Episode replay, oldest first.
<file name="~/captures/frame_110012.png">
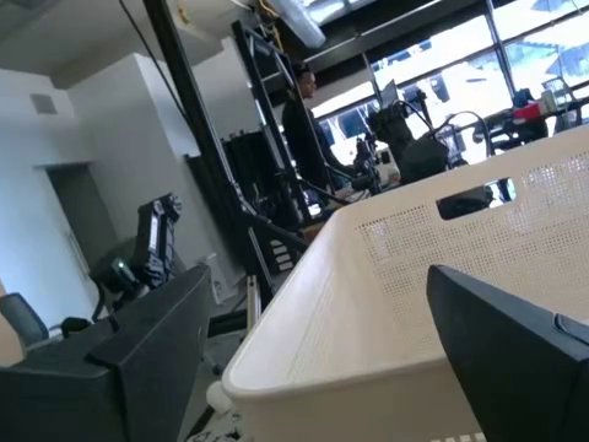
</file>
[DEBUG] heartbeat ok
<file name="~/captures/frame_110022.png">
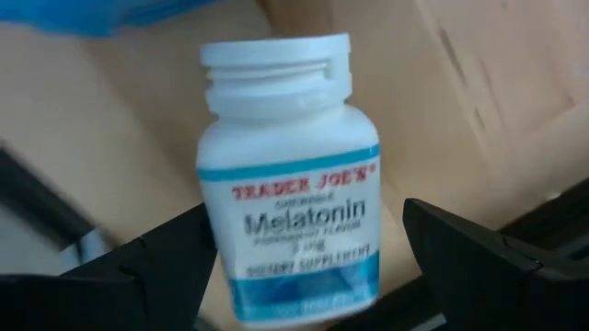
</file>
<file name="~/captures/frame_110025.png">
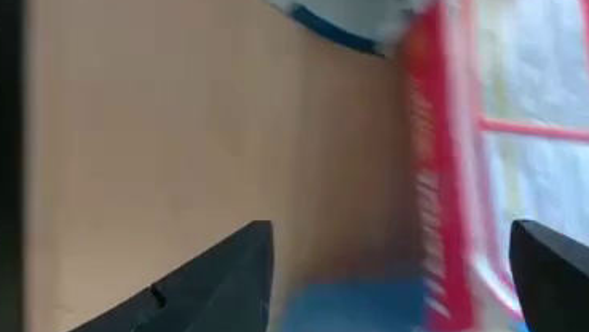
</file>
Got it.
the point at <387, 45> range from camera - 0.16 metres
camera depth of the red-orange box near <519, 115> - 0.14 metres
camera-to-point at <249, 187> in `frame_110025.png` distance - 0.16 metres
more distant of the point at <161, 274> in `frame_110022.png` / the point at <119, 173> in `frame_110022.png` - the point at <119, 173> in `frame_110022.png`
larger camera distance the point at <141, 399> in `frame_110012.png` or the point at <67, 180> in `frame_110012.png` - the point at <67, 180> in `frame_110012.png`
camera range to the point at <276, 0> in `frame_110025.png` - 0.15 metres
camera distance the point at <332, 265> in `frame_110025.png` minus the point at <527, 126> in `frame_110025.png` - 0.03 metres
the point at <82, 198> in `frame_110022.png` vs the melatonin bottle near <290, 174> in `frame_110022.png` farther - the point at <82, 198> in `frame_110022.png`
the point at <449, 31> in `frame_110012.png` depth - 3.97 metres
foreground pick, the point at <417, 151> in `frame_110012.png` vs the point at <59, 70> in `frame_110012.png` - the point at <417, 151> in `frame_110012.png`
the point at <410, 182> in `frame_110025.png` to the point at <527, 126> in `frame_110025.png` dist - 0.05 metres
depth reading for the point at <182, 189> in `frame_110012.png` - 3.77 metres
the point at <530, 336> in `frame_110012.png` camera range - 0.07 metres
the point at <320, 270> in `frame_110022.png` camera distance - 0.08 metres
